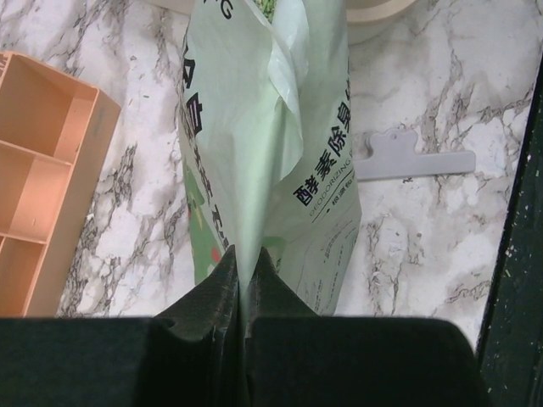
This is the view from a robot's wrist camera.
What's the camera's distance to point (523, 90) in m?
Answer: 0.358
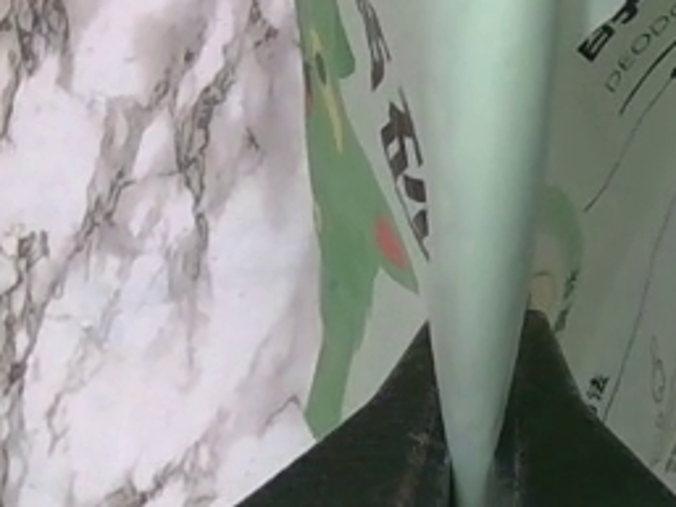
What's the camera's distance to point (348, 492) in m?
Answer: 0.089
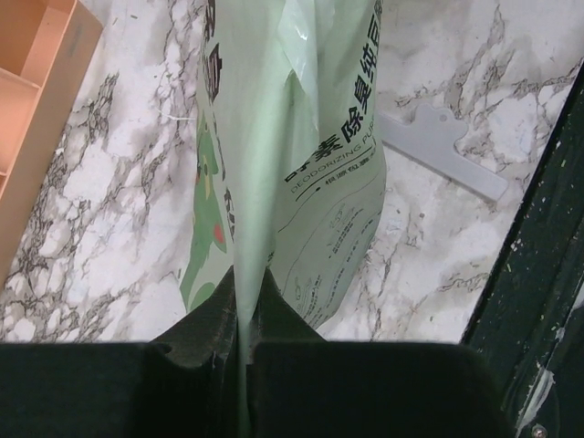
What's the camera's distance to point (257, 323) in m?
Answer: 0.089
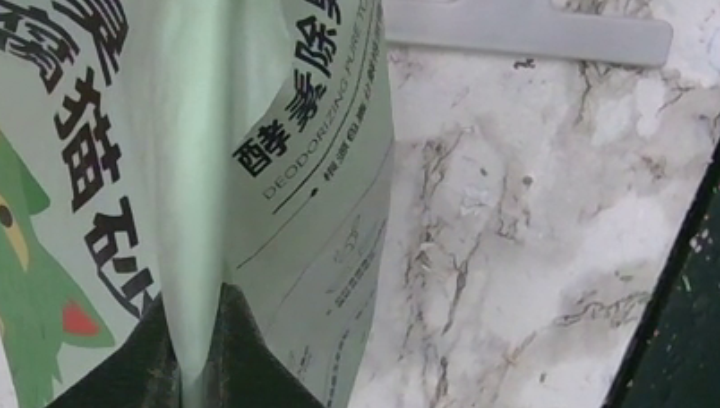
What's the camera's distance to point (462, 0) in m?
Answer: 0.358
